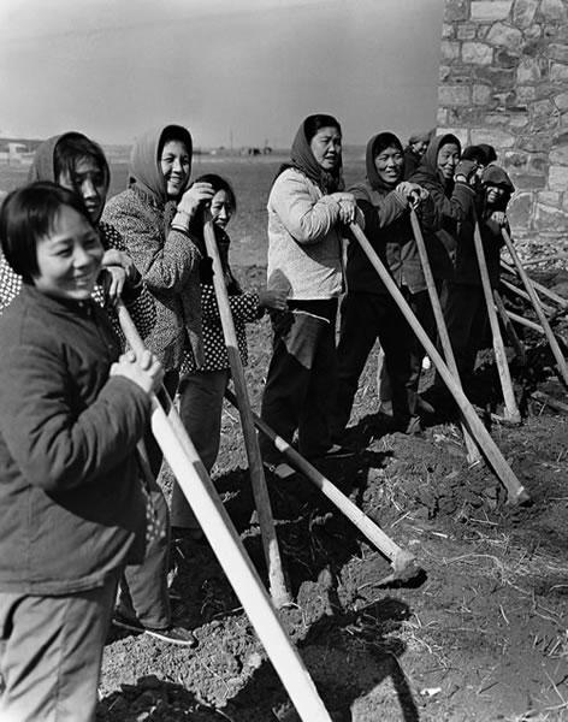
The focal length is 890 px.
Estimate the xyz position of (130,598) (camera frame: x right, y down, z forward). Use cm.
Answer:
(-58, 90, 337)

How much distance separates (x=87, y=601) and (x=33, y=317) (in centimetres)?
69

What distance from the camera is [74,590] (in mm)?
2057

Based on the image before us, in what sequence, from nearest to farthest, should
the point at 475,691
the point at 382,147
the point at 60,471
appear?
the point at 60,471
the point at 475,691
the point at 382,147

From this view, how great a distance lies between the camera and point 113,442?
1.99 m

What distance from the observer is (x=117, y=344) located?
233 centimetres

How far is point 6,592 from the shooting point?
207 cm

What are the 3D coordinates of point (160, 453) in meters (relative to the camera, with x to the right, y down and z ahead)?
(-0.49, 0.37, 3.54)

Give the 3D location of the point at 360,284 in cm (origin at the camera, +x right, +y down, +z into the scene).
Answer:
(43, -43, 499)

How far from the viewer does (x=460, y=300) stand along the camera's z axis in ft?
20.3

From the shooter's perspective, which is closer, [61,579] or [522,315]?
[61,579]

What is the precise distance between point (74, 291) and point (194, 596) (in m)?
1.96

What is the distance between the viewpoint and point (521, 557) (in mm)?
4035

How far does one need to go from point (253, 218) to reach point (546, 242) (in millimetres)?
9663

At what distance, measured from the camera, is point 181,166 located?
352cm

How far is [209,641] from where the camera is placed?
3361mm

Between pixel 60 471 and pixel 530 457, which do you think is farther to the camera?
pixel 530 457

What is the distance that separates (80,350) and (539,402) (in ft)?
15.4

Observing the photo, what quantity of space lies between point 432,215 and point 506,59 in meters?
5.12

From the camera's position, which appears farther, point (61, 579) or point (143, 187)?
point (143, 187)

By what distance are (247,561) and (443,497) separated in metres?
2.45

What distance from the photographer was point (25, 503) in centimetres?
203

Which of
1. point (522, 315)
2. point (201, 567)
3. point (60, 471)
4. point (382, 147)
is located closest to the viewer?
point (60, 471)
